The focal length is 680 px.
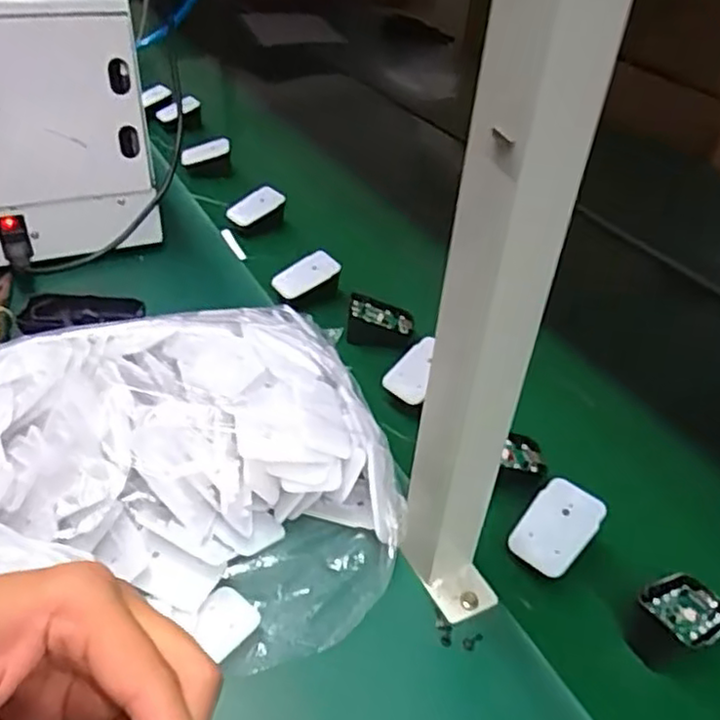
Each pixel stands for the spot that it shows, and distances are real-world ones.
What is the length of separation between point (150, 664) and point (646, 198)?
4.052 ft

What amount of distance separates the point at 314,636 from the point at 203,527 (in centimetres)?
10.3

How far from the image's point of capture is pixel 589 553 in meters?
0.48

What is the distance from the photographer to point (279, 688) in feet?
1.32

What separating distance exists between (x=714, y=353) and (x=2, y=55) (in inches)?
30.73

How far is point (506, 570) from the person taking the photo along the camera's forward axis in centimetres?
47.2

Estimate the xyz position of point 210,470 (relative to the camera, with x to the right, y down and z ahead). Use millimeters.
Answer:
(-104, 77, 470)

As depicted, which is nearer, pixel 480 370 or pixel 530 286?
pixel 530 286

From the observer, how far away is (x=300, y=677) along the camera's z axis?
40.7cm

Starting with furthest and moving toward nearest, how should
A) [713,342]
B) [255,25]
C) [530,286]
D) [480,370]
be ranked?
[255,25] > [713,342] > [480,370] > [530,286]

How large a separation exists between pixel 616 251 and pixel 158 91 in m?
0.81

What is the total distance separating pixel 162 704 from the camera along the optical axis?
210 millimetres

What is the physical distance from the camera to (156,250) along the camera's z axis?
0.79m

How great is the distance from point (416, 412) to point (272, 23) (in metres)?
1.53

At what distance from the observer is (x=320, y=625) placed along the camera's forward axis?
0.43 metres

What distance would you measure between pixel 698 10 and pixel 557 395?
1.12 m

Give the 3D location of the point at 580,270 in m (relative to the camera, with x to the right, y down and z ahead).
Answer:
(0.266, -0.108, 0.818)

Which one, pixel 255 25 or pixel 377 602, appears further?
pixel 255 25

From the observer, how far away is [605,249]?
2.766 ft

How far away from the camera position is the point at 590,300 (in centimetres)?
81.1

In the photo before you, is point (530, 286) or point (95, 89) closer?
point (530, 286)

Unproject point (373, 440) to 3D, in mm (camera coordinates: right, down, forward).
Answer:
(9, 58, 485)

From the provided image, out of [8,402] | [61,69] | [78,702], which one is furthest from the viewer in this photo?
[61,69]
